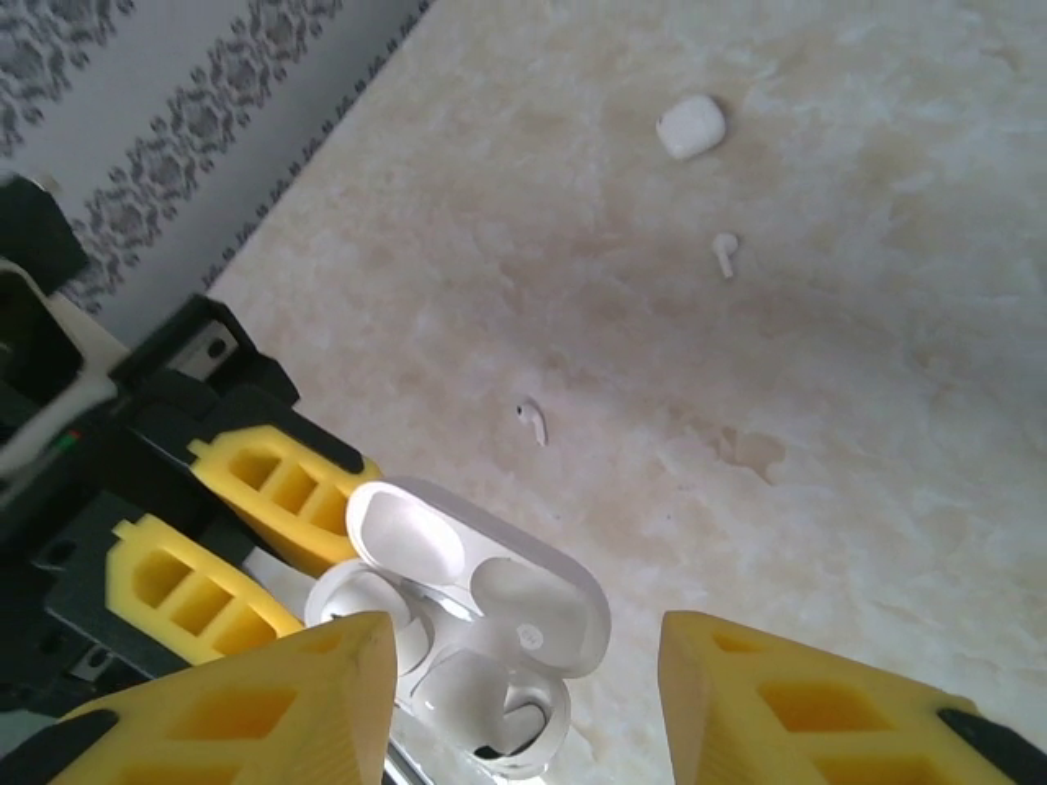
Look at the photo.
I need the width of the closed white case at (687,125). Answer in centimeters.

Looks like 5 cm.

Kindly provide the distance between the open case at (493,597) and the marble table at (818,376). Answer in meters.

~0.32 m

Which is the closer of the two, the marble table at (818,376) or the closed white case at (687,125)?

It's the marble table.

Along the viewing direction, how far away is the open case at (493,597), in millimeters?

130 mm from the camera.

